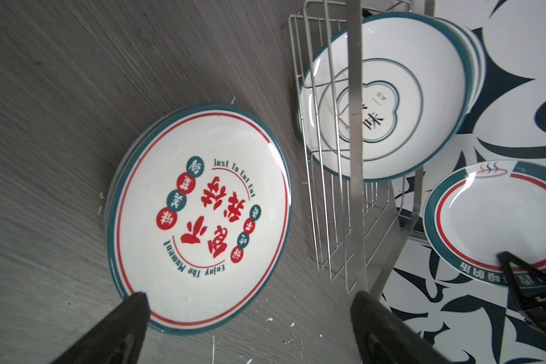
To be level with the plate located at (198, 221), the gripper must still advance 10.8 centimeters.
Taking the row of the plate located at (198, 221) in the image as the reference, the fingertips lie below it.
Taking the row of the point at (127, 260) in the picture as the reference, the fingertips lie below it.
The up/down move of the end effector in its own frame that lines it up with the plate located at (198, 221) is 3.5 centimeters down.
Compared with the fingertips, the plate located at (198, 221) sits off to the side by 4.5 centimeters left.
